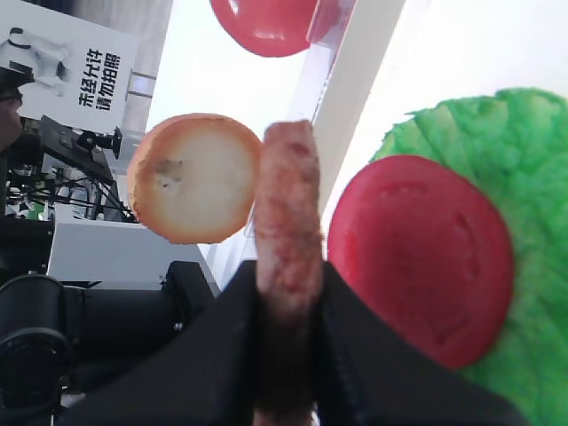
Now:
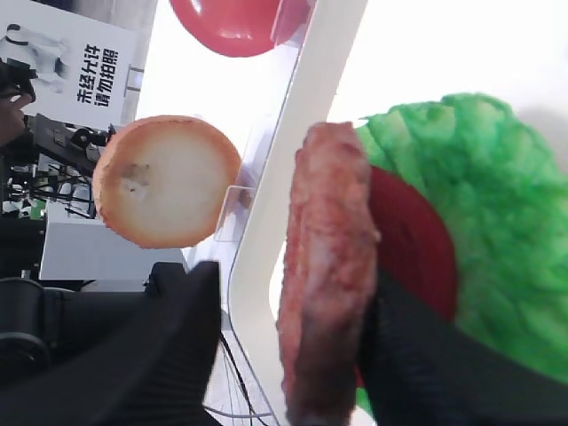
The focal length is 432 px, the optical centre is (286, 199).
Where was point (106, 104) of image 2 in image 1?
[108, 108]
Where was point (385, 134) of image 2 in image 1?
[433, 128]
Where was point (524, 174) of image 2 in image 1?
out of view
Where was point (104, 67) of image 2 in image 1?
[106, 71]
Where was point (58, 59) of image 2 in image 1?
[60, 62]
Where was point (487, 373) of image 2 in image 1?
on the gripper
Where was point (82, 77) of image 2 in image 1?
[83, 81]
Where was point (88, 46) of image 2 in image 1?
[90, 50]
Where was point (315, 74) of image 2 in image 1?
[351, 73]
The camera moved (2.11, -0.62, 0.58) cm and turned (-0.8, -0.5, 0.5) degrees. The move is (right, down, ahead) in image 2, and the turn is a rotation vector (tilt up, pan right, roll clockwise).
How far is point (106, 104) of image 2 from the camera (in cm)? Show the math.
Same point in image 1: (108, 108)
Lens distortion: small
Corrected for the turn = (108, 108) rotated by (0.8, 0.5, -0.5) degrees = (111, 104)
Disparity in x = 111 − 106 = 5 px, too small to triangulate
Depth ≈ 273.3 cm
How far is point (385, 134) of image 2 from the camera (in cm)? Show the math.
Same point in image 1: (433, 128)
Lens distortion: small
Corrected for the turn = (433, 128) rotated by (0.8, 0.5, -0.5) degrees = (437, 120)
Disparity in x = 437 − 385 = 52 px
Pixels from centre = 437 − 286 = 151 px
Depth = (focal length × move right − pixels from centre × move ahead) / disparity = (432 × 2.11 − 151 × 0.58) / 52 = (911.52 − 87.58) / 52 = 823.94 / 52 = 15.8 cm
